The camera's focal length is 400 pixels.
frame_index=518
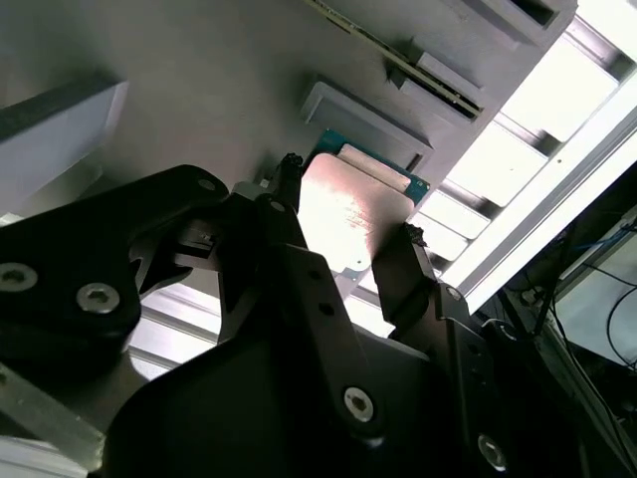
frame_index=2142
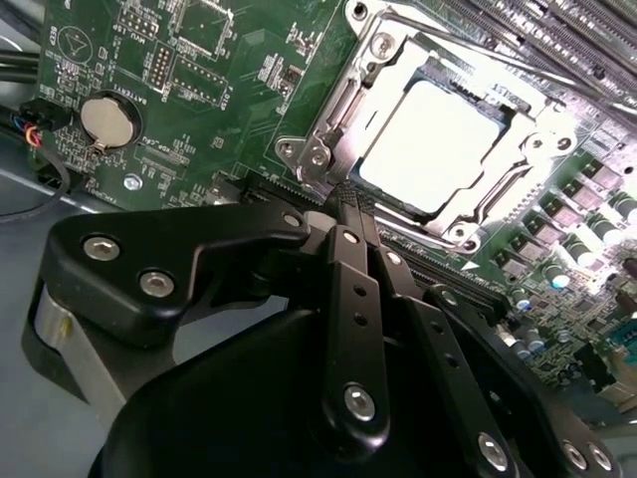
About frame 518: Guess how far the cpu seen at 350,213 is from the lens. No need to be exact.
144 mm
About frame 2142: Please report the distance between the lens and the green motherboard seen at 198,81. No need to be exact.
147 mm
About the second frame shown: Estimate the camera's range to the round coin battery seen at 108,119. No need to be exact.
150 mm
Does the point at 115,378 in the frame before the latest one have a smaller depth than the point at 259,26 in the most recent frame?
Yep
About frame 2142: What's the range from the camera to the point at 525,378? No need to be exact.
93 mm
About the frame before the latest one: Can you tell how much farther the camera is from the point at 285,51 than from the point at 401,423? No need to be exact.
87 mm
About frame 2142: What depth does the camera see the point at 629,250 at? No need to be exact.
179 mm
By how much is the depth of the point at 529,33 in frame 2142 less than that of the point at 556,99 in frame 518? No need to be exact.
41 mm
